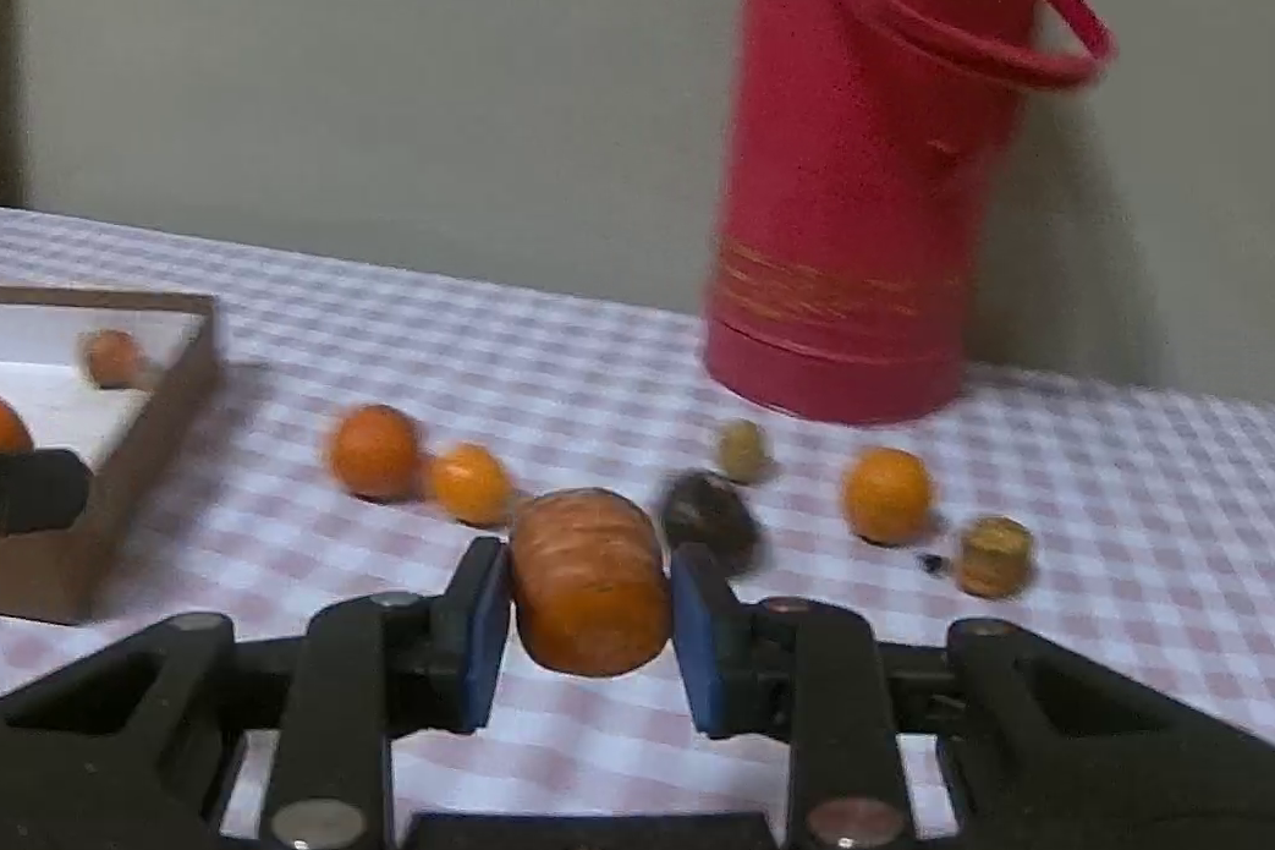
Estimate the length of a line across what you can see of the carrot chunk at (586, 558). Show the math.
Actual size ≈ 3.0 cm
Edge pixels: (579, 489), (600, 678)
Size in the image = √((600 - 579)² + (678 - 489)²) = 190 px
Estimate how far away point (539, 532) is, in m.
0.139
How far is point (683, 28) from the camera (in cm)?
56.5
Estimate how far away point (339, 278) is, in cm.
60.4
